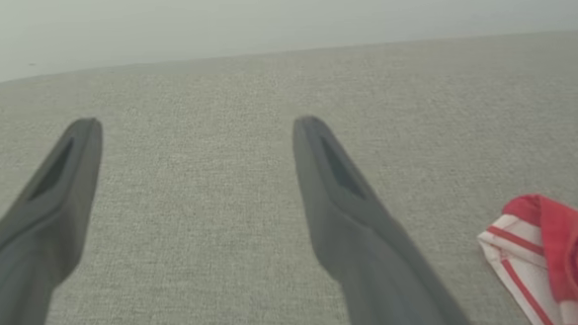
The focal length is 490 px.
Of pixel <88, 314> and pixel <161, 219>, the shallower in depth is pixel <88, 314>.
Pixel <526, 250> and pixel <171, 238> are 0.18 metres apart.
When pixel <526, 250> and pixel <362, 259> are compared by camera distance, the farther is pixel <526, 250>.
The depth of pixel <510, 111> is 0.36 metres.
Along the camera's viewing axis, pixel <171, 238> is 0.28 metres out.
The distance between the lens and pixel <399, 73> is 0.42 metres.
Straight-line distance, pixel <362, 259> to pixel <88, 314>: 0.21 metres.
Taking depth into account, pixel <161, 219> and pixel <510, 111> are 0.25 metres apart.
